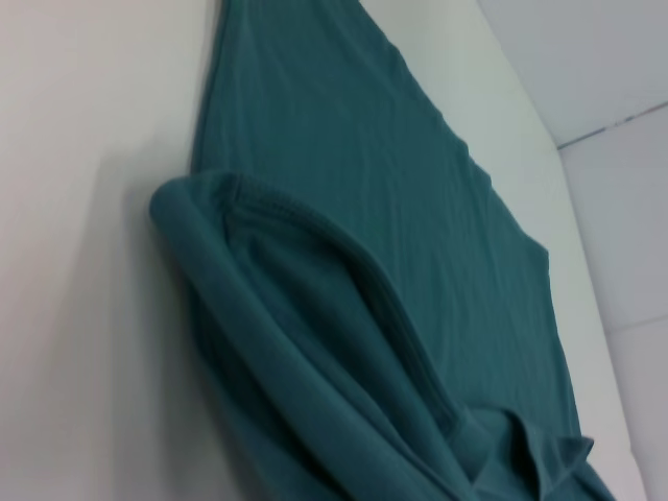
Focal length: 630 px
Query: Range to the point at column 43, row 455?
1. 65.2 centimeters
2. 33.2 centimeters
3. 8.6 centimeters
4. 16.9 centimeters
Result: 4
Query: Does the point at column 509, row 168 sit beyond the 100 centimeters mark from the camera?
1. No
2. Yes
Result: 1
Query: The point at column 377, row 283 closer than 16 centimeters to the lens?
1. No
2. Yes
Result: 1
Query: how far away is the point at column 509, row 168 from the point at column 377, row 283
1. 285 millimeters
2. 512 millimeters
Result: 2
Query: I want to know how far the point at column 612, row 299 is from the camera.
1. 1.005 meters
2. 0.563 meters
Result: 1
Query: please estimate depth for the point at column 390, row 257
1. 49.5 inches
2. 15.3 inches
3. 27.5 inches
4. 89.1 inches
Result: 2
